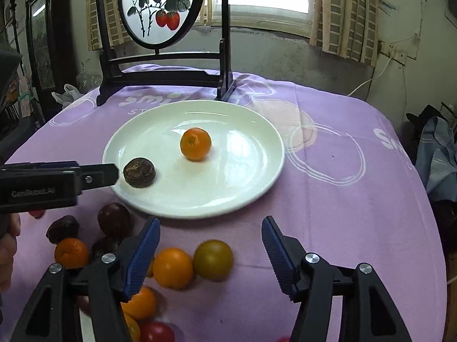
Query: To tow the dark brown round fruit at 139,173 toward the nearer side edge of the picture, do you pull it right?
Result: no
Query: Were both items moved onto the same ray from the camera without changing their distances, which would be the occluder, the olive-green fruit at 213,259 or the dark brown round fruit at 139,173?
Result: the olive-green fruit
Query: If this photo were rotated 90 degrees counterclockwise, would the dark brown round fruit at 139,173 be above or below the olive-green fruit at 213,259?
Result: below
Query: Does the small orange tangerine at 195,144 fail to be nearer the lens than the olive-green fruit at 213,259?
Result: yes
